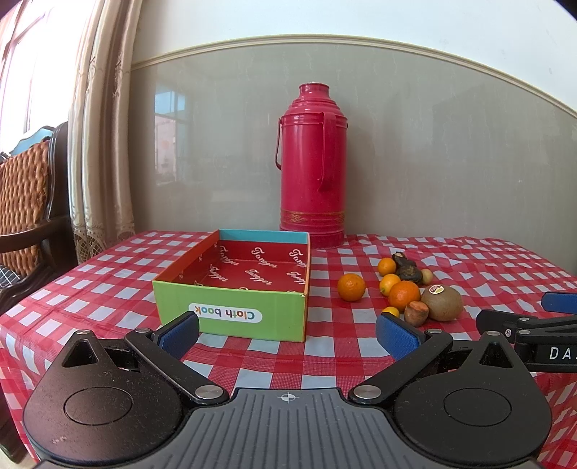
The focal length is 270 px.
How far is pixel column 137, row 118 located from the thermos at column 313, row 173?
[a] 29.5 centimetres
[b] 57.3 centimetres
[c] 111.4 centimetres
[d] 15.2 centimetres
b
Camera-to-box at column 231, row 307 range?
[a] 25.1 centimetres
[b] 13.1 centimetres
a
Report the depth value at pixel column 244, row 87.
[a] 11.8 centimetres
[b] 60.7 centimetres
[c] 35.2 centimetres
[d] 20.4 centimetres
b
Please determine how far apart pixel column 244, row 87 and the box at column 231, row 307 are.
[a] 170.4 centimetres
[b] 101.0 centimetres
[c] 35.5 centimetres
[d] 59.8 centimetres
d
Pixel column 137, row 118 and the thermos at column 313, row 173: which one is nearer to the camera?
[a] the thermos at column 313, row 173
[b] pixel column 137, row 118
a
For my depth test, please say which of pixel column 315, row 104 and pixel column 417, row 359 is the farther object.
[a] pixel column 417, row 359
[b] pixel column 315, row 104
b
